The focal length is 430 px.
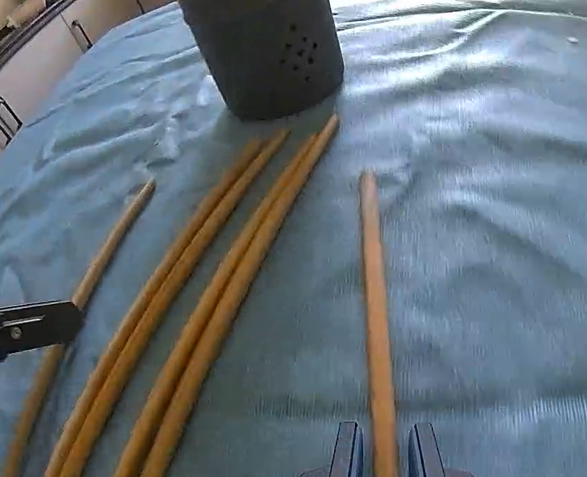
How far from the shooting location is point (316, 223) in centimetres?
17.9

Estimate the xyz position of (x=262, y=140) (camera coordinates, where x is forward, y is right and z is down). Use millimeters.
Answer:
(229, -18, -53)

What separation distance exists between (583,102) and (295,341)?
0.19 metres

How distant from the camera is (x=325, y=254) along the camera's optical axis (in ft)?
0.55

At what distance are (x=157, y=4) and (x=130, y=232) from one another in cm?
155.6

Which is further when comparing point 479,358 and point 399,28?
point 399,28

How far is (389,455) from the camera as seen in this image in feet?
0.36

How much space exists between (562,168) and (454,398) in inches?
4.51

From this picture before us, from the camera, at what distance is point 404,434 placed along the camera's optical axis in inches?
4.58

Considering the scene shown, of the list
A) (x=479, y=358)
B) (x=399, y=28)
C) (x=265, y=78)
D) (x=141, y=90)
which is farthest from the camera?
(x=141, y=90)

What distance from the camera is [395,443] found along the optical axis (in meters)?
0.11

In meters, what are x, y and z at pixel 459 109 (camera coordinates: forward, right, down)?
(0.199, 0.080, -0.068)

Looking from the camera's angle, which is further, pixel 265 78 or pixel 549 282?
pixel 265 78

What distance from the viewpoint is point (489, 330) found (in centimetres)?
12.8

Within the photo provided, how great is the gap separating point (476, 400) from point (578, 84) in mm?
189

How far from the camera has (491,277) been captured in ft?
0.46

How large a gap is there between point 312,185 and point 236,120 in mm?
85

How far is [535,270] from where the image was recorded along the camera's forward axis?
0.14 m

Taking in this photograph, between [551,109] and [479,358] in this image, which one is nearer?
[479,358]

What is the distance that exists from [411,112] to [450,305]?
11.3 centimetres

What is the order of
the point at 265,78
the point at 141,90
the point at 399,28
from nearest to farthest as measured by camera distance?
the point at 265,78
the point at 399,28
the point at 141,90

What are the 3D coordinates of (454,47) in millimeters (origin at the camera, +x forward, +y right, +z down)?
(239, 94, -125)

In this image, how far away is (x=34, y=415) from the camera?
17.0 cm
